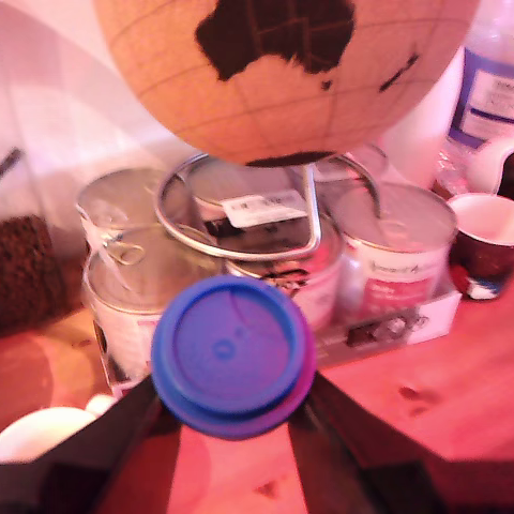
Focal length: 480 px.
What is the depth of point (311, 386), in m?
0.104
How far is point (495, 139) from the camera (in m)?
0.520
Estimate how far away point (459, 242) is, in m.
0.453
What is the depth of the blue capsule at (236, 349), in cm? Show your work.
True span ≈ 3.1 cm
Opposite edges: (196, 430), (268, 286)
Span in the image = √((268 − 196)² + (430 − 286)²) = 161 px
Distance from the camera = focal length × true span / span in the image = 480 × 3.1 / 161 = 9.2 cm
